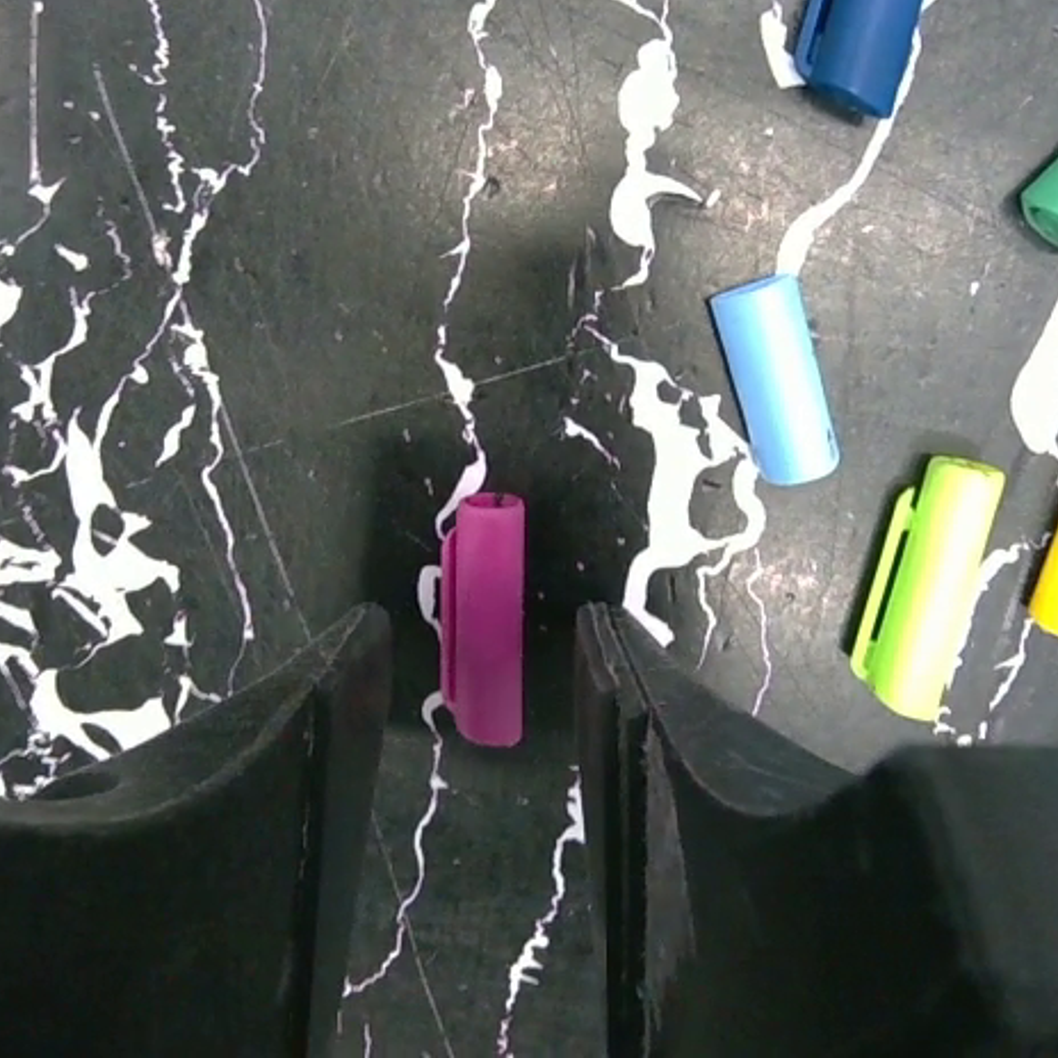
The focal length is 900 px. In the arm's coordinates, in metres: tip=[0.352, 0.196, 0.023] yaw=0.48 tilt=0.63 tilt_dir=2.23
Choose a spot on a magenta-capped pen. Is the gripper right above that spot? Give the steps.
Magenta-capped pen: pixel (479, 664)
Going straight down, the gripper lands at: (481, 620)
Gap right in the picture ≈ 0.000 m
Gap up in the picture ≈ -0.007 m
Picture right, in the arm's axes = (cos(yaw), sin(yaw)) = (cos(0.48), sin(0.48)) = (0.887, 0.462)
Picture up, in the arm's axes = (-sin(yaw), cos(yaw)) = (-0.462, 0.887)
Move = gap right * picture right + gap up * picture up = 0.000 * (0.887, 0.462) + (-0.007) * (-0.462, 0.887) = (0.003, -0.006) m
Target = tip + move = (0.352, 0.196) + (0.003, -0.006) = (0.355, 0.190) m
Distance to move = sqrt(0.003^2 + (-0.006)^2) = 0.007 m
Lined up (within 0.02 m)? 0.007 < 0.02, so yes
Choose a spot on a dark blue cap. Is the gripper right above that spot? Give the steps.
Dark blue cap: pixel (860, 19)
Going straight down, the gripper lands at: (481, 620)
Gap right in the picture ≈ 0.051 m
Gap up in the picture ≈ 0.089 m
Picture right, in the arm's axes = (cos(yaw), sin(yaw)) = (cos(0.48), sin(0.48)) = (0.887, 0.462)
Picture up, in the arm's axes = (-sin(yaw), cos(yaw)) = (-0.462, 0.887)
Move = gap right * picture right + gap up * picture up = 0.051 * (0.887, 0.462) + 0.089 * (-0.462, 0.887) = (0.004, 0.103) m
Target = tip + move = (0.352, 0.196) + (0.004, 0.103) = (0.356, 0.299) m
Distance to move = sqrt(0.004^2 + 0.103^2) = 0.103 m
Lined up (within 0.02 m)? 0.103 >= 0.02, so no
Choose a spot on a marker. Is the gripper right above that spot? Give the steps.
Marker: pixel (926, 578)
Going straight down, the gripper lands at: (481, 620)
Gap right in the picture ≈ 0.070 m
Gap up in the picture ≈ 0.011 m
Picture right, in the arm's axes = (cos(yaw), sin(yaw)) = (cos(0.48), sin(0.48)) = (0.887, 0.462)
Picture up, in the arm's axes = (-sin(yaw), cos(yaw)) = (-0.462, 0.887)
Move = gap right * picture right + gap up * picture up = 0.070 * (0.887, 0.462) + 0.011 * (-0.462, 0.887) = (0.057, 0.042) m
Target = tip + move = (0.352, 0.196) + (0.057, 0.042) = (0.409, 0.238) m
Distance to move = sqrt(0.057^2 + 0.042^2) = 0.071 m
Lined up (within 0.02 m)? 0.071 >= 0.02, so no
